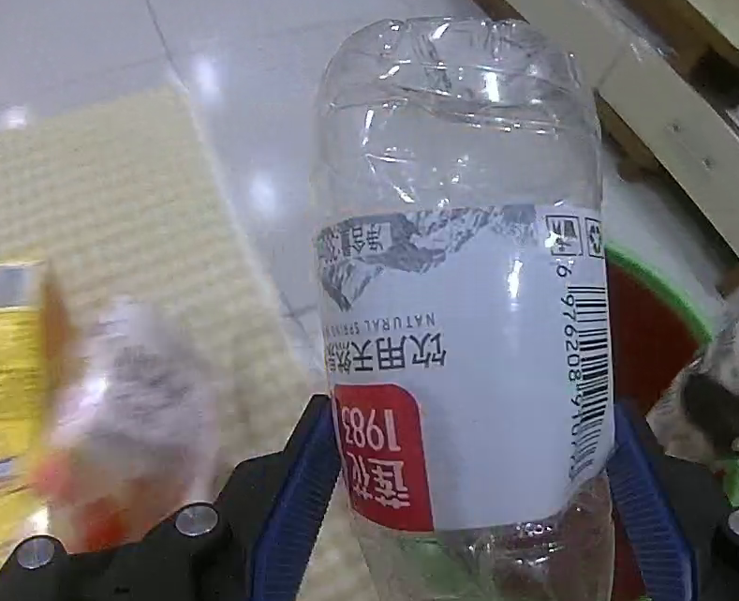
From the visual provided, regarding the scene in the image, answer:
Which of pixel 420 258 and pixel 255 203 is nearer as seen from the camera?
pixel 420 258

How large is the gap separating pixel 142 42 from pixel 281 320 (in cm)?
95.8

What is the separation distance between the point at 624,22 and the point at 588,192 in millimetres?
1124

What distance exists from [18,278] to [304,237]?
664 millimetres

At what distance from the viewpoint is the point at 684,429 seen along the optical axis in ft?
0.678

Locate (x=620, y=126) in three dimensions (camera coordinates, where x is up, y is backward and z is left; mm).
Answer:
(363, -1080, -514)

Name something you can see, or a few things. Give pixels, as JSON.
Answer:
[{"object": "clear crushed plastic water bottle", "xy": [465, 351]}]

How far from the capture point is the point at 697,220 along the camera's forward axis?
1.107 metres

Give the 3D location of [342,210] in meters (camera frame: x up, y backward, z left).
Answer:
(0.015, -0.100, 0.005)

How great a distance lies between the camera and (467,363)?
0.289 feet

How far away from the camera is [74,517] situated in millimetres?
171

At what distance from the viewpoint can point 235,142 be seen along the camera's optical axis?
929 mm

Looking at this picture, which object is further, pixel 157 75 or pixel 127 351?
pixel 157 75

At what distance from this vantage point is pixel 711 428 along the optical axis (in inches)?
7.28

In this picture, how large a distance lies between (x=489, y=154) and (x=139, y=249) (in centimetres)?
25.2

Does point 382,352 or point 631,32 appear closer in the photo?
point 382,352

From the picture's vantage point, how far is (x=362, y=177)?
3.92 inches

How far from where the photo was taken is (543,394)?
89 mm
